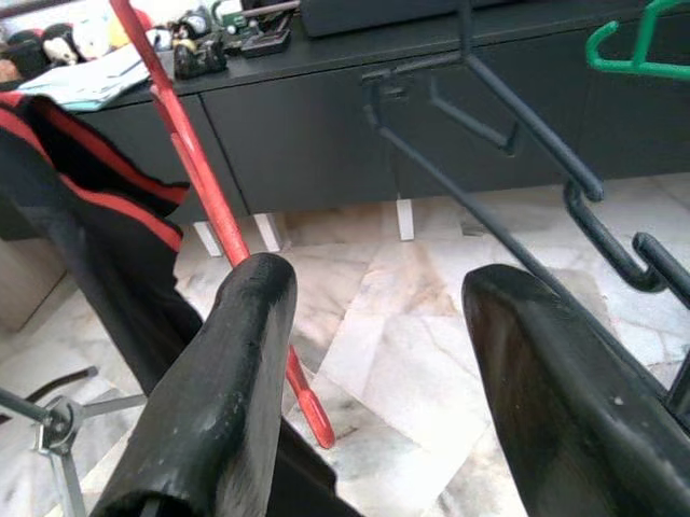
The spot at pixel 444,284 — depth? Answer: 42.4 inches
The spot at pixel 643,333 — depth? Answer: 35.1 inches
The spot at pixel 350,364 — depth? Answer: 37.9 inches
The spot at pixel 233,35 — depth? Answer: 42.7 inches
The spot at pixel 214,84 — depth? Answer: 34.1 inches
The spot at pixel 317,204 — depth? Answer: 41.0 inches
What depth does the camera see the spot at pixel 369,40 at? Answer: 33.7 inches
